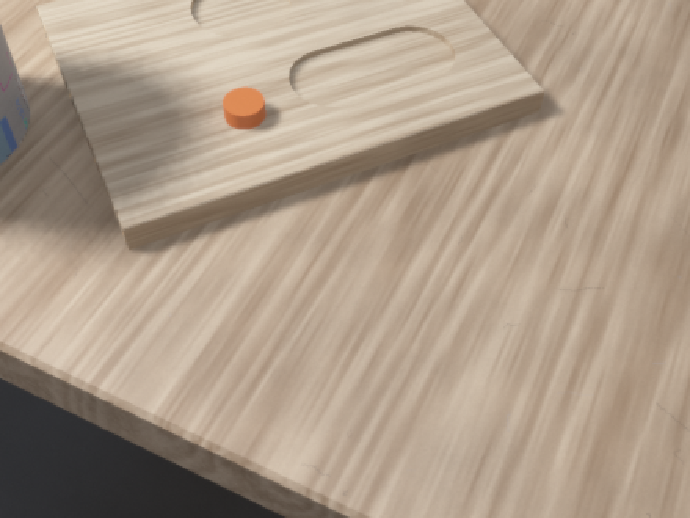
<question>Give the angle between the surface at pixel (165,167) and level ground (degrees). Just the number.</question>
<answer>0</answer>
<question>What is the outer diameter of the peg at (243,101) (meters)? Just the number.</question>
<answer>0.016</answer>
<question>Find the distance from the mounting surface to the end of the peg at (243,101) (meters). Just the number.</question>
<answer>0.007</answer>
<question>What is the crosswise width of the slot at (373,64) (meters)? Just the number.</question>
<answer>0.037</answer>
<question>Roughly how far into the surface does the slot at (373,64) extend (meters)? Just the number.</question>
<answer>0.003</answer>
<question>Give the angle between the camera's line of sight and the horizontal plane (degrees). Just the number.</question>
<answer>54</answer>
